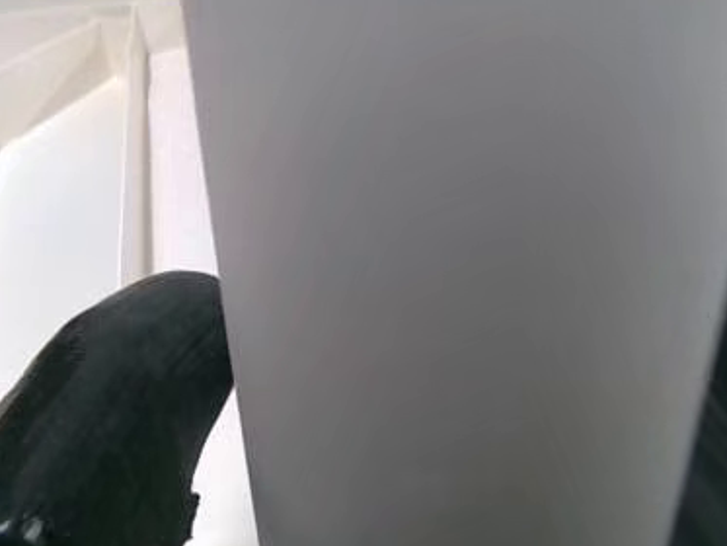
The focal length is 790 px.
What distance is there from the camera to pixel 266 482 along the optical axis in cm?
7.9

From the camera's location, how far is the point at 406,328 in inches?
2.39

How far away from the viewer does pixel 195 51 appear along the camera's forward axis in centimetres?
6.3

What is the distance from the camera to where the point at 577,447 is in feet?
0.217

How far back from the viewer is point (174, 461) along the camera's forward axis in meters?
0.073

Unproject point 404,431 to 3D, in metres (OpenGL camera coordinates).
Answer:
(0.003, -0.013, -0.064)

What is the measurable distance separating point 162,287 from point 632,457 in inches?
1.93

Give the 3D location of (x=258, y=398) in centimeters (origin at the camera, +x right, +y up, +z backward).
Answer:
(-1.0, -1.1, -7.4)

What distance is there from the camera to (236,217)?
0.066m

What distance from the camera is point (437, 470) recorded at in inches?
2.57

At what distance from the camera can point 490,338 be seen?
0.060 m

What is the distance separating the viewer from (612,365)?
6.3 centimetres

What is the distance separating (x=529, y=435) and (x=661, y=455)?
1.8cm

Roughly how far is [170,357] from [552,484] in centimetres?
3.6

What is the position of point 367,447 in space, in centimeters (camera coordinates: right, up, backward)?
(0.0, -1.4, -6.6)
